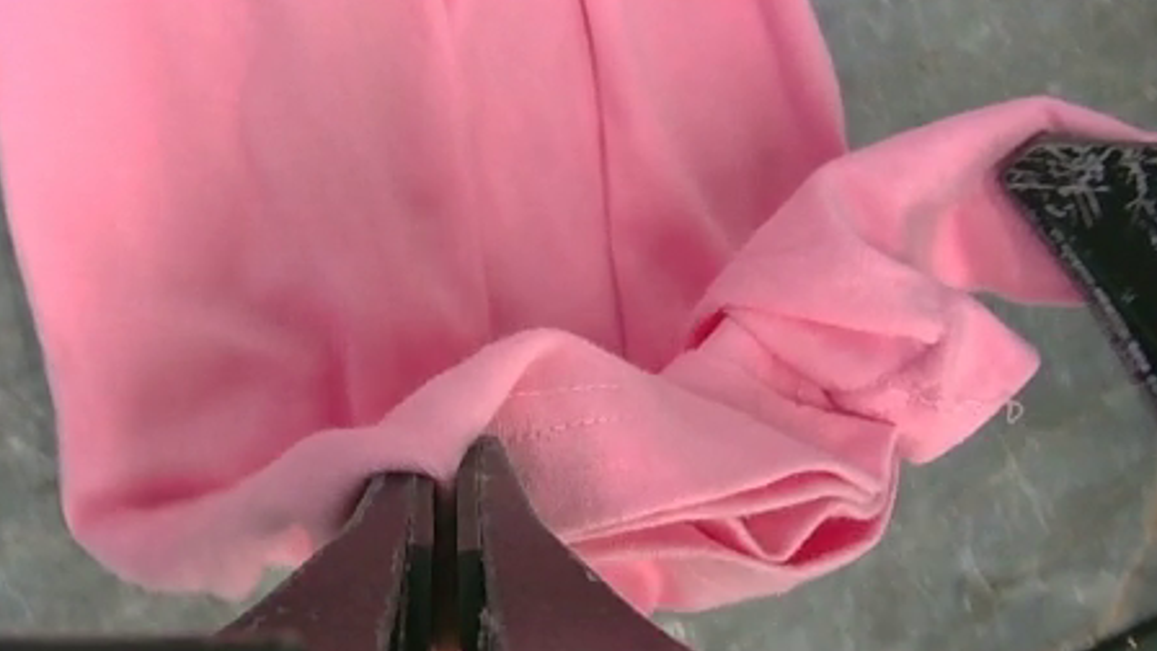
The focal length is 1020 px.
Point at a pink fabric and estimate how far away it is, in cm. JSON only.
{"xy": [409, 68], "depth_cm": 24.3}
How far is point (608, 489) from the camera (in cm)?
15.8
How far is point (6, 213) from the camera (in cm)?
21.6
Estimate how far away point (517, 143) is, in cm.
25.8
